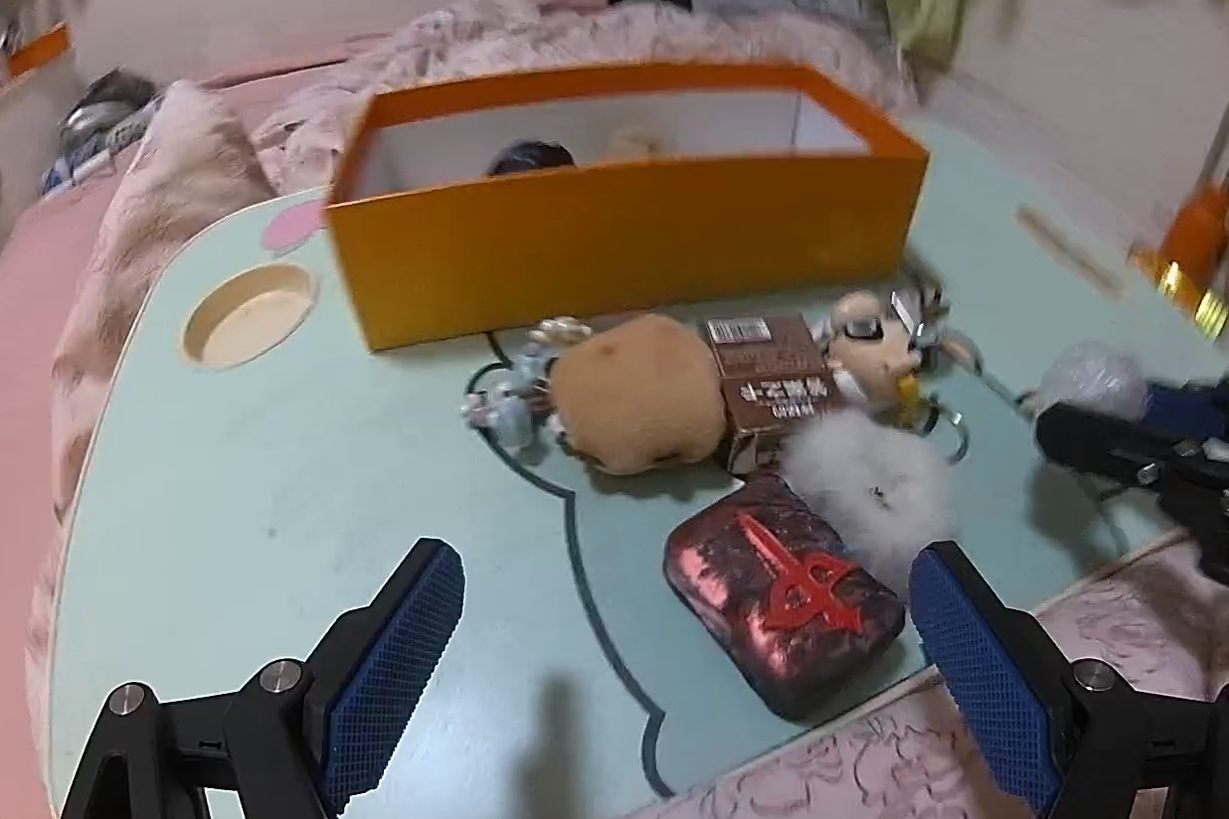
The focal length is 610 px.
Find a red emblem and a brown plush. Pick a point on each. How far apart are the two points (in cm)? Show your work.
Red emblem: pixel (804, 578), depth ≈ 13.9 cm
Brown plush: pixel (638, 400), depth ≈ 17.4 cm
Gap across the image ≈ 5.9 cm
Depth gap = 17.4 − 13.9 = 3.5 cm
Distance = √(gap across the image² + depth gap²) = √(5.9² + 3.5²) = 6.9 cm
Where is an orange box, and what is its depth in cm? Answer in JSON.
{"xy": [783, 180], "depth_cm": 21.5}
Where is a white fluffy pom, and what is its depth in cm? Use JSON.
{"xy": [871, 480], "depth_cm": 16.1}
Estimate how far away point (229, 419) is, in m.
0.19
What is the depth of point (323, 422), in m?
0.20
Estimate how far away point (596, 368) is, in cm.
18.1
